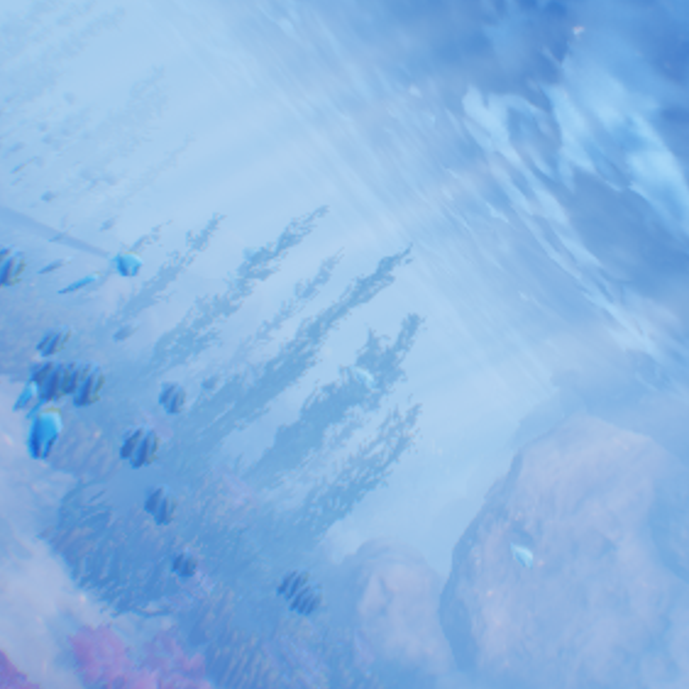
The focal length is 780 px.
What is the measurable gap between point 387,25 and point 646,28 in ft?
37.1

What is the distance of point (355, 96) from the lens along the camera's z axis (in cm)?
3064

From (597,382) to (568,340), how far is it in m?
2.88

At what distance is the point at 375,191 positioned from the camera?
4377cm

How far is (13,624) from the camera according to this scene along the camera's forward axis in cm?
1274

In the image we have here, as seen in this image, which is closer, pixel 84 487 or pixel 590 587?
pixel 84 487

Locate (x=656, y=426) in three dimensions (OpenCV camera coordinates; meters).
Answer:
(10.61, 2.72, 25.52)

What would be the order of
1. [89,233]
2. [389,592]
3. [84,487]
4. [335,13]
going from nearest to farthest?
1. [84,487]
2. [389,592]
3. [335,13]
4. [89,233]

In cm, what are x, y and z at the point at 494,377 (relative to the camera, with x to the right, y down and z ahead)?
(1291, 248, 6502)

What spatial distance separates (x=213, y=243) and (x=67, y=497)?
37543 mm

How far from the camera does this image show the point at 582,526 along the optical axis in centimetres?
2269

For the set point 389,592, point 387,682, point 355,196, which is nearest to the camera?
point 387,682

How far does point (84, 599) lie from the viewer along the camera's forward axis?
1492 centimetres

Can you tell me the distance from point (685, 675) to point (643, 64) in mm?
16314

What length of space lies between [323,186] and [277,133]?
534 centimetres

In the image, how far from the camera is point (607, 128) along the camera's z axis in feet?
49.5

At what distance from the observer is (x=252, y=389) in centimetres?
2144

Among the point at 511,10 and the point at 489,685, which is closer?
the point at 511,10

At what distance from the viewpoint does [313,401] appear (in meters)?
22.2

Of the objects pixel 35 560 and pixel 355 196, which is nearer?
pixel 35 560

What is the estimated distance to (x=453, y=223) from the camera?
111ft

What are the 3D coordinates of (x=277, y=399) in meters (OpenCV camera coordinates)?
(-2.67, 2.22, 37.89)

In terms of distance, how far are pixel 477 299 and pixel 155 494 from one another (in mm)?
31752
